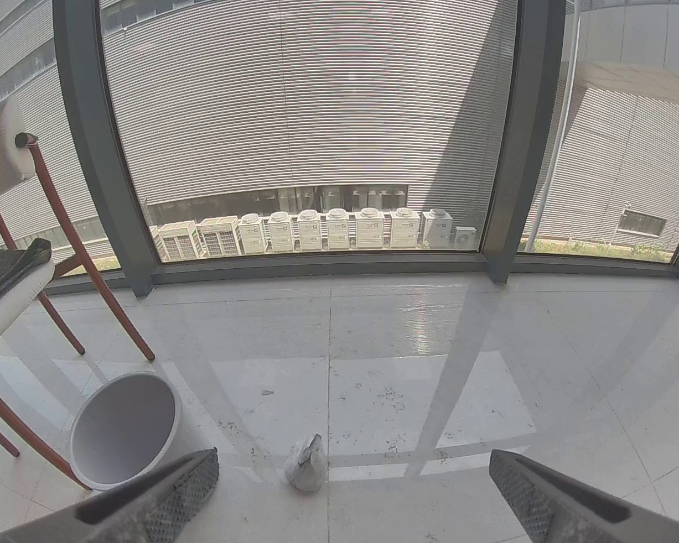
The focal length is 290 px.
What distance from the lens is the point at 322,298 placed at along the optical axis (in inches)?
40.03

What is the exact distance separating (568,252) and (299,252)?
1.247 metres

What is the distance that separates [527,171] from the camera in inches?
32.30

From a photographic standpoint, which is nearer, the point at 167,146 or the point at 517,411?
the point at 517,411

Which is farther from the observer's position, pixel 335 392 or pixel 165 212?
pixel 165 212

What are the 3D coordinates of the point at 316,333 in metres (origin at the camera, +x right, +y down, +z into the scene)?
(-0.073, 0.191, 0.867)

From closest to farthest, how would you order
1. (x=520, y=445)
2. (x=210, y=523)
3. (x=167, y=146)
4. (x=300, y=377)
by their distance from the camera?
(x=210, y=523)
(x=520, y=445)
(x=300, y=377)
(x=167, y=146)

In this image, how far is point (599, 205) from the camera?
1.012 m

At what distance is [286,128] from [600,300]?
1.407 meters

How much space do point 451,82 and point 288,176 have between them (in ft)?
2.131

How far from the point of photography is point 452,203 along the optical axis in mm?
1068

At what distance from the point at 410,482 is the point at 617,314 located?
110.1 cm

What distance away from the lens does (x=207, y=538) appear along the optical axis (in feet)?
1.250

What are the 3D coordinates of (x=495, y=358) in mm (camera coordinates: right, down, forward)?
(458, 243, 738)

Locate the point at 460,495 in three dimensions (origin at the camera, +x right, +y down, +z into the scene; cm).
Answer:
(24.5, 44.5, 43.7)

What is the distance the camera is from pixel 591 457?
1.424 feet

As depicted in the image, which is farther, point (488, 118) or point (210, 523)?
point (488, 118)

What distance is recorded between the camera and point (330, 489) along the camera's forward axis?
0.474 m

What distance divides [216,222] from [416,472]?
1.090 meters

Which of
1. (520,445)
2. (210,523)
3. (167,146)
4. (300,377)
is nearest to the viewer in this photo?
(210,523)

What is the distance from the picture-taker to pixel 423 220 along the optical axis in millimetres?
1109

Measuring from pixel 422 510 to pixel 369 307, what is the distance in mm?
644

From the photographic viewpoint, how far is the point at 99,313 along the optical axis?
101.1 centimetres
